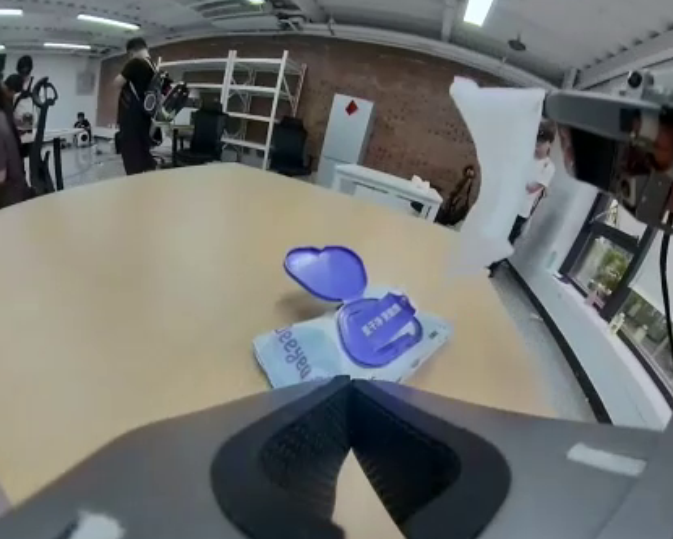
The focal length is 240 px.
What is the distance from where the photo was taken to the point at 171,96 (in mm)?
1694

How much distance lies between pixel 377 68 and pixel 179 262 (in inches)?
163.50

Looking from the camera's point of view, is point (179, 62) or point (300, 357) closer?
point (300, 357)

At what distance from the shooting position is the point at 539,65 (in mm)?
2152

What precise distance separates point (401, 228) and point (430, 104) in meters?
3.510

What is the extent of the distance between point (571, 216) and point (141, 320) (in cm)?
350.9

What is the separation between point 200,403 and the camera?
176mm

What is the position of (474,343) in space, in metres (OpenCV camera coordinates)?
(0.194, 0.106, 0.309)

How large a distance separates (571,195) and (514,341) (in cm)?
313.8

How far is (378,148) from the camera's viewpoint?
355.9cm

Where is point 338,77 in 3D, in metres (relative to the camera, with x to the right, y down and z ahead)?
(-0.008, -3.046, 3.253)

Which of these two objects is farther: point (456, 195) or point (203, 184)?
point (456, 195)

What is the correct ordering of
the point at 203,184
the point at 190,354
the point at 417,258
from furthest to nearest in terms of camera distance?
the point at 203,184
the point at 417,258
the point at 190,354

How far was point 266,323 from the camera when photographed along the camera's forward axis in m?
0.272

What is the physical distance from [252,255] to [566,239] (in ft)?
11.050

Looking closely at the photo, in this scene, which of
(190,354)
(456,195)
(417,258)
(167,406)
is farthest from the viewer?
(456,195)

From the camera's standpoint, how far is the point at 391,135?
341.6cm

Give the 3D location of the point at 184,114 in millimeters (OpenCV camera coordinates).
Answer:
(-2707, -2683, 3471)

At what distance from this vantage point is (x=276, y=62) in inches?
112.52

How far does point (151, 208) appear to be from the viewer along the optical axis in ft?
1.480

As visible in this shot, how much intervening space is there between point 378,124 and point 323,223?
3.593m

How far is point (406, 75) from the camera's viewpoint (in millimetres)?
2960

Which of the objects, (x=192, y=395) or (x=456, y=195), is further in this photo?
(x=456, y=195)
